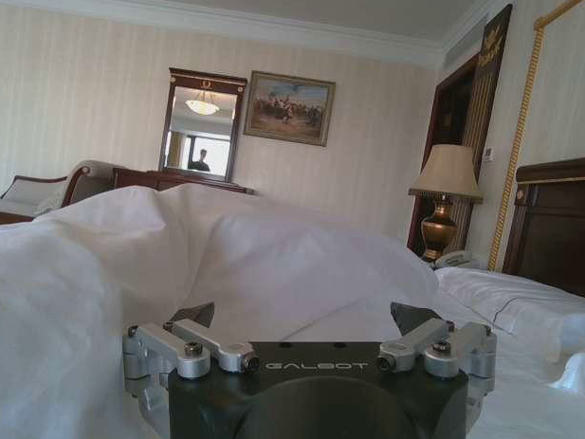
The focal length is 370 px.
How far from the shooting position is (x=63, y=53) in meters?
3.525

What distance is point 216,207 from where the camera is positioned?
0.404 m

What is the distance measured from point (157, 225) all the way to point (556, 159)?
1919 mm

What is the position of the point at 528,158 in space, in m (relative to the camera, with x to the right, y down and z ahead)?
(1.181, -0.304, 1.873)

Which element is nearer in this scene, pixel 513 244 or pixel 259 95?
pixel 513 244

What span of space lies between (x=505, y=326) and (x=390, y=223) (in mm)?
2507

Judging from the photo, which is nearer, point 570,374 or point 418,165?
point 570,374

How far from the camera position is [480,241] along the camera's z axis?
221.1cm

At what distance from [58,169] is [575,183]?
4.036 metres

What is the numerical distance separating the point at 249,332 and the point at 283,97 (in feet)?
11.159

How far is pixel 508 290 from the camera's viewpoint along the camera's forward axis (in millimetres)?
1237

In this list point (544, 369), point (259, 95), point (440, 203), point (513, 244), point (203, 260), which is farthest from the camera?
point (259, 95)

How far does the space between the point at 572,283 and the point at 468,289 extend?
401 mm

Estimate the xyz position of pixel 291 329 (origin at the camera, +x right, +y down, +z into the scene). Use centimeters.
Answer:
(-0.1, 11.4, 38.5)

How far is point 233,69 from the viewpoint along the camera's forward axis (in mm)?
3520

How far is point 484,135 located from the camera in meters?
2.369

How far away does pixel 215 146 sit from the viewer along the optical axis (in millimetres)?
3532

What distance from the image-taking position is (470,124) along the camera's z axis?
2.562 meters

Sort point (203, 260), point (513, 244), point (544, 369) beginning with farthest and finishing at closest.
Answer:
1. point (513, 244)
2. point (544, 369)
3. point (203, 260)

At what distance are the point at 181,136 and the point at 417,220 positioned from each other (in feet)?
7.716

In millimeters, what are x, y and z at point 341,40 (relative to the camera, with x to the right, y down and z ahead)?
(459, -1677, 3490)

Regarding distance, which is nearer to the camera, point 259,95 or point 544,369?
point 544,369

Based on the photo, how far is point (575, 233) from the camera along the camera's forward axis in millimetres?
1430
